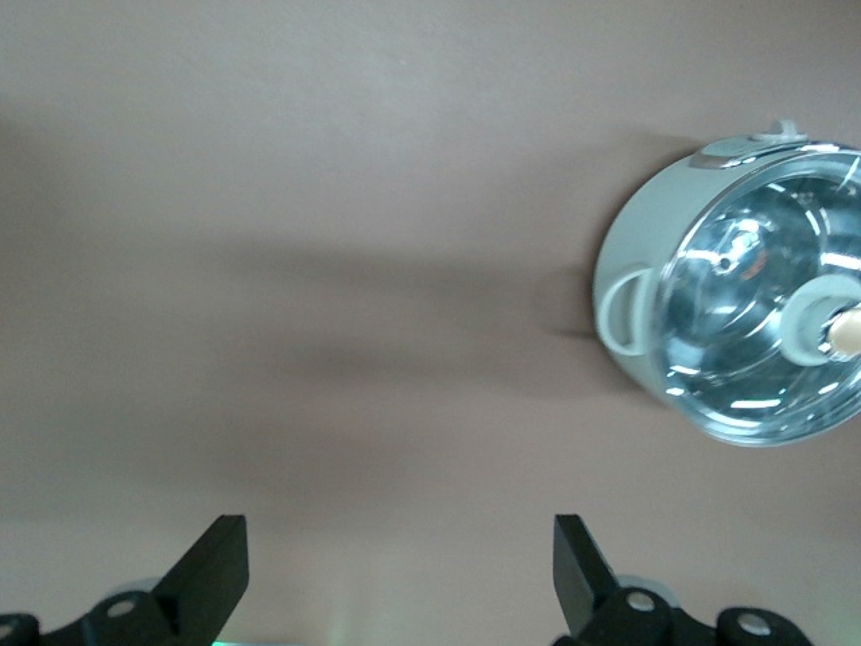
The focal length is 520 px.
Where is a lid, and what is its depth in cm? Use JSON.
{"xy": [758, 323], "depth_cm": 49.6}
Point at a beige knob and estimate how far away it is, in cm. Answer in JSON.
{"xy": [841, 335], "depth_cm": 35.1}
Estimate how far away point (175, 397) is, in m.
0.52
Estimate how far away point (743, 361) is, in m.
0.51
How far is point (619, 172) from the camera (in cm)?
49.3
